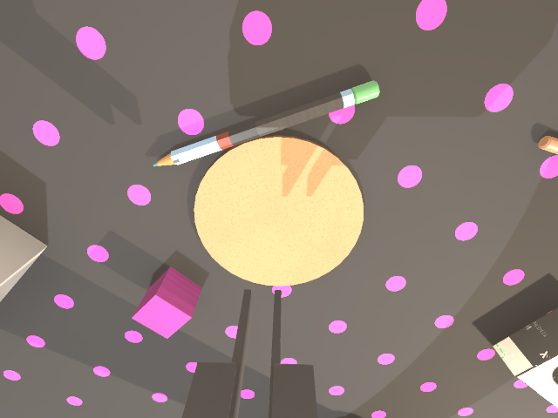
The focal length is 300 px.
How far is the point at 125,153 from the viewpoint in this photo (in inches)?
6.65

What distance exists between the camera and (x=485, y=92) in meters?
0.153

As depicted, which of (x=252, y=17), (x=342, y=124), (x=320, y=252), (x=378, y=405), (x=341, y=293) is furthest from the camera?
(x=378, y=405)

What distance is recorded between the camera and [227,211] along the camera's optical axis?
18.1 centimetres

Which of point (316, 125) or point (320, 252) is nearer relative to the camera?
point (316, 125)

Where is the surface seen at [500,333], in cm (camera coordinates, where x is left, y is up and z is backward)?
(-17.3, -9.8, -23.3)

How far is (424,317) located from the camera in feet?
0.739

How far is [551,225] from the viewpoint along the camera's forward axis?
18.8cm

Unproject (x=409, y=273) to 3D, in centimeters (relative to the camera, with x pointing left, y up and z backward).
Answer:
(-9.0, -4.5, -20.7)

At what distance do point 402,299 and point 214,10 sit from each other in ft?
0.699

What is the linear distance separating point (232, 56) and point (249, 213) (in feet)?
0.281

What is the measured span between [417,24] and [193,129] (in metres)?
0.121

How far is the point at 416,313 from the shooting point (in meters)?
0.223

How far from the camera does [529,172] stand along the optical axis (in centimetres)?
17.2

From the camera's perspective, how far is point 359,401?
27.4cm

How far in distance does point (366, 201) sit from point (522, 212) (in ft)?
0.319
